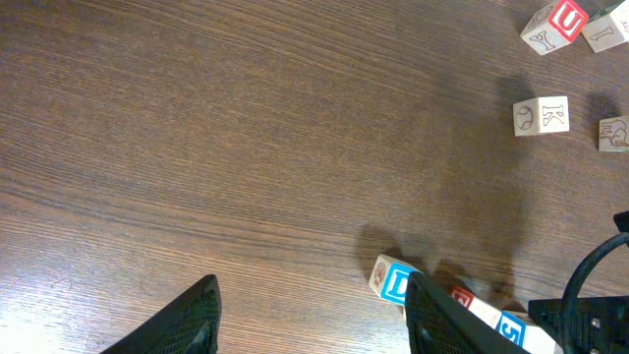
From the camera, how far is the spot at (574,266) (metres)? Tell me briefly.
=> Depth: 0.312 metres.
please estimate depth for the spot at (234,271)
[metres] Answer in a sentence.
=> It's 0.267 metres away.
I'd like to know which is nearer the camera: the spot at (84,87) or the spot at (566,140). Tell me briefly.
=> the spot at (84,87)
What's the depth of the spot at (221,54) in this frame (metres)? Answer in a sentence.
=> It's 0.265 metres away.
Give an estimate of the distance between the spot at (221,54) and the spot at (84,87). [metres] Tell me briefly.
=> Just about 0.111 metres.
